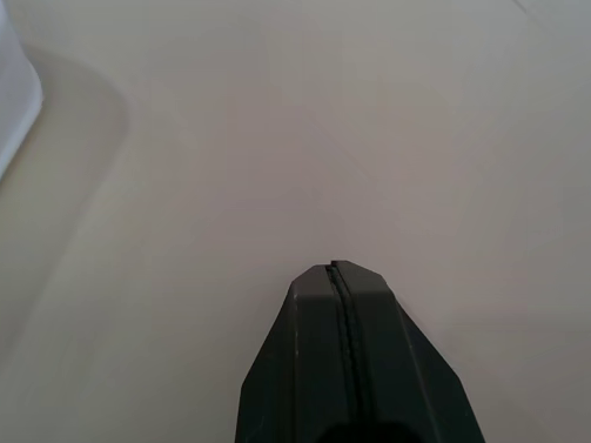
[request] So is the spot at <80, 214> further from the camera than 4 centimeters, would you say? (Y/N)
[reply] Y
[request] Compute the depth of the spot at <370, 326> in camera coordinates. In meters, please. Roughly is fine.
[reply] around 0.07 meters
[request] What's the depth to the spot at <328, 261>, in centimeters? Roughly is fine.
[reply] around 10 centimeters
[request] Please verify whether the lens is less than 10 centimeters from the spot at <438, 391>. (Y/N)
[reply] Y
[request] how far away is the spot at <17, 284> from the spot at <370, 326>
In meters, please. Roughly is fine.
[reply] around 0.07 meters
